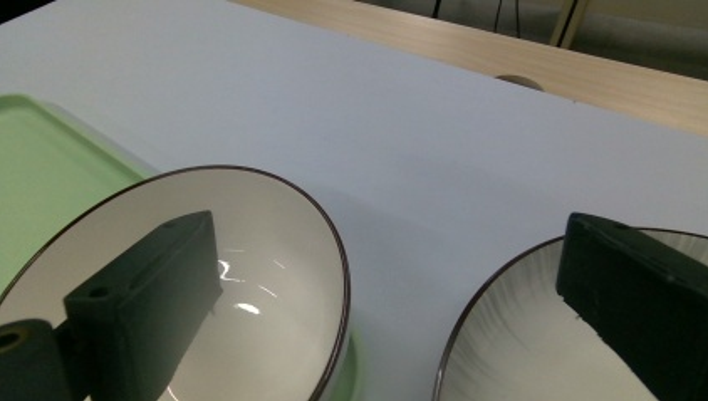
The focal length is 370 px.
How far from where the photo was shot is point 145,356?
0.06 metres

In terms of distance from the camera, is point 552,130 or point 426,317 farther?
point 552,130

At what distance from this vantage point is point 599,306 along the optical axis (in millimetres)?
81

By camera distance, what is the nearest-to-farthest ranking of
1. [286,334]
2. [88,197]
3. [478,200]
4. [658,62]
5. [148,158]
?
[286,334], [478,200], [88,197], [148,158], [658,62]

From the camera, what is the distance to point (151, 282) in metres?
0.06

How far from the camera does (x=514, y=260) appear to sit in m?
0.15

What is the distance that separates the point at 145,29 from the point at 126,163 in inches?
8.77

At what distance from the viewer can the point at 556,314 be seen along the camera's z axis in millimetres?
156

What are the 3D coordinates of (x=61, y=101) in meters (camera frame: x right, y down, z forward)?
(-0.248, -0.084, 0.306)

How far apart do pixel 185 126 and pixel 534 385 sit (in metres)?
0.27

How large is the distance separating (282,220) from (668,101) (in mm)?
313

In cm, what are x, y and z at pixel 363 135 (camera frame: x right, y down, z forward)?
(0.6, -4.5, 25.0)

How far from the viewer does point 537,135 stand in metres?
0.24

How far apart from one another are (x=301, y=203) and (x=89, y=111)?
0.850 feet

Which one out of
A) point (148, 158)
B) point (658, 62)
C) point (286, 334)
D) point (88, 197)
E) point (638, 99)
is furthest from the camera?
point (658, 62)

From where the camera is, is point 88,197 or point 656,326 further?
point 88,197

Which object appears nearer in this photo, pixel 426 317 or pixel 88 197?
pixel 426 317

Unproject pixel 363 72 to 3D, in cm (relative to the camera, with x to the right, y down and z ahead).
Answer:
(0.8, -10.4, 29.6)

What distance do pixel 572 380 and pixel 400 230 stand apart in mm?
100

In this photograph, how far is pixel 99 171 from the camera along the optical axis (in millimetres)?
243

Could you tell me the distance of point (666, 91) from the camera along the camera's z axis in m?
0.29

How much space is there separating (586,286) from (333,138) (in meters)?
0.19

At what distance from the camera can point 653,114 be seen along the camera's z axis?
0.27m
